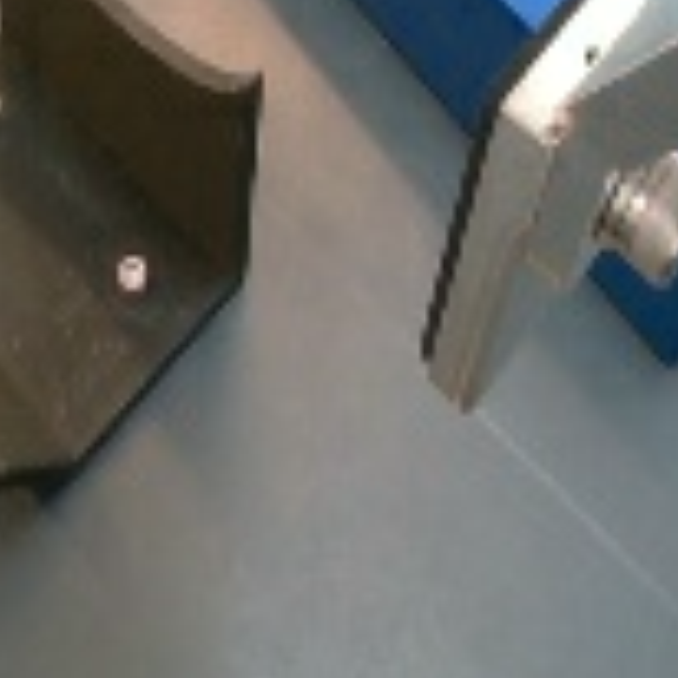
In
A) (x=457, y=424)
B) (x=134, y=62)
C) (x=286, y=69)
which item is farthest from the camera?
(x=286, y=69)

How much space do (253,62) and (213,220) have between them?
0.078 metres

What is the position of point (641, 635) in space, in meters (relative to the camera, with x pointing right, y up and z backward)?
(0.085, -0.063, -0.313)

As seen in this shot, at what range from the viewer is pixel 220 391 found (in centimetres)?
32.6

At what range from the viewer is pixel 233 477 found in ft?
1.031

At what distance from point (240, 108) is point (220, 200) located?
1.37 inches

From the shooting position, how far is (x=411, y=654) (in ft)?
0.984

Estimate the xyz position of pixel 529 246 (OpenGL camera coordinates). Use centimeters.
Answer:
(2.1, 0.8, -12.2)

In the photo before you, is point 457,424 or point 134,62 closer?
point 134,62

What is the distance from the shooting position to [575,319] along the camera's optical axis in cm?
35.5

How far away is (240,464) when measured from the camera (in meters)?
0.316

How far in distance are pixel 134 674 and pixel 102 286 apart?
0.311 ft

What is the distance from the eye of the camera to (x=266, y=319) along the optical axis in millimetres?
339

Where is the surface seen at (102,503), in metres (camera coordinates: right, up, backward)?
(-0.071, -0.037, -0.304)

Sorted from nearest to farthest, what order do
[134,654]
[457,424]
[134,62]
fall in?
[134,654], [134,62], [457,424]

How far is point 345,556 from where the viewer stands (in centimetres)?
31.0

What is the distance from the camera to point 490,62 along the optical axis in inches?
14.09

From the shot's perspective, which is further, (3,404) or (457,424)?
(457,424)

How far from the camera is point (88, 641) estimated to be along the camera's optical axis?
287mm

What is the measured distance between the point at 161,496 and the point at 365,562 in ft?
0.204

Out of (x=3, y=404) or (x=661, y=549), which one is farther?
(x=661, y=549)

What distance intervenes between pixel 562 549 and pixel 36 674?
156 mm
